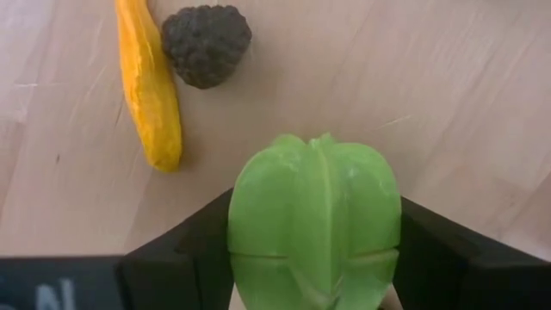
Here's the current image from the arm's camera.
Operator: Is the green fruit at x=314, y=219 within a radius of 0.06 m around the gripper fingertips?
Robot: Yes.
